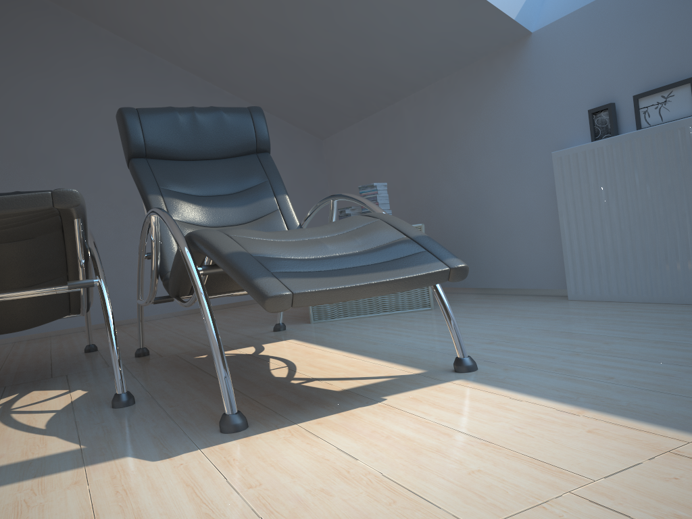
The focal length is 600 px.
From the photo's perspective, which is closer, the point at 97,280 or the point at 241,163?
the point at 97,280

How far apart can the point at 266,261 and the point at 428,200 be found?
2.99 m

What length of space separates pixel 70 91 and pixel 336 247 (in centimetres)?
408

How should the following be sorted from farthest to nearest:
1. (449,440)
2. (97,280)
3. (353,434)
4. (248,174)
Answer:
(248,174), (97,280), (353,434), (449,440)

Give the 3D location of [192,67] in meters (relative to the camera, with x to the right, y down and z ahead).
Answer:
(-1.35, -1.69, 5.28)

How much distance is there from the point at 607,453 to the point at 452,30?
3.03 m

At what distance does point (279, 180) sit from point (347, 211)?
0.92 metres

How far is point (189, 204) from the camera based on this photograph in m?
2.77

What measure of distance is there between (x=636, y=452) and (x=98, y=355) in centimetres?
294

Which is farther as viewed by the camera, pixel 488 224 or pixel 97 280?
pixel 488 224

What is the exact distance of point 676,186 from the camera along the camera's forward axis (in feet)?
8.53

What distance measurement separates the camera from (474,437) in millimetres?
1284

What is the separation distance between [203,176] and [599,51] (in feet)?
6.81

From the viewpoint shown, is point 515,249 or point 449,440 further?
point 515,249

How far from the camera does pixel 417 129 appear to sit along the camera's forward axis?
449 cm

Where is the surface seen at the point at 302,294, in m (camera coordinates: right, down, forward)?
(-0.11, 0.09, 1.49)

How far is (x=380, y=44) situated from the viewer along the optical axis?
3.98m

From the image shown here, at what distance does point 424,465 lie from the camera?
1161 millimetres

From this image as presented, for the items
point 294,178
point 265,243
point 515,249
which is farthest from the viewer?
point 294,178

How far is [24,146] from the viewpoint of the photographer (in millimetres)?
4801

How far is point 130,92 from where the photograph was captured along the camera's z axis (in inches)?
204

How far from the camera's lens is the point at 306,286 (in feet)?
4.98

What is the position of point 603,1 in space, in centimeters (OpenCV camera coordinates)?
(127, -127, 295)
